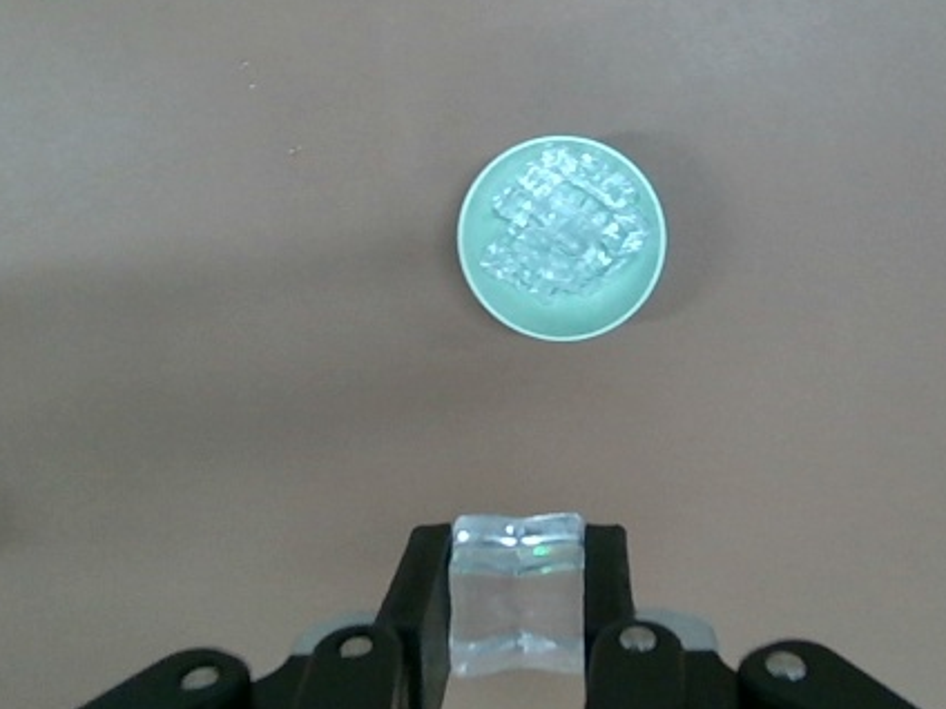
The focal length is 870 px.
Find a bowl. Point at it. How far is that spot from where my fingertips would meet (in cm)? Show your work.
Where the fingertips would meet: pixel (517, 571), depth ≈ 16.4 cm
Bowl: pixel (563, 239), depth ≈ 58.1 cm
Ahead = object depth - fingertip depth = 58.1 - 16.4 = 41.7 cm
Right of the fingertips ≈ 0.4 cm
Down from the fingertips ≈ -7.2 cm
Distance = √(ahead² + right² + down²) = √(41.7² + 0.4² + (-7.2)²) = 42.3 cm
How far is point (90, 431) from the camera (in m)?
0.65
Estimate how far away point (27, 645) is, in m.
0.69
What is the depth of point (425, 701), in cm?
12.8
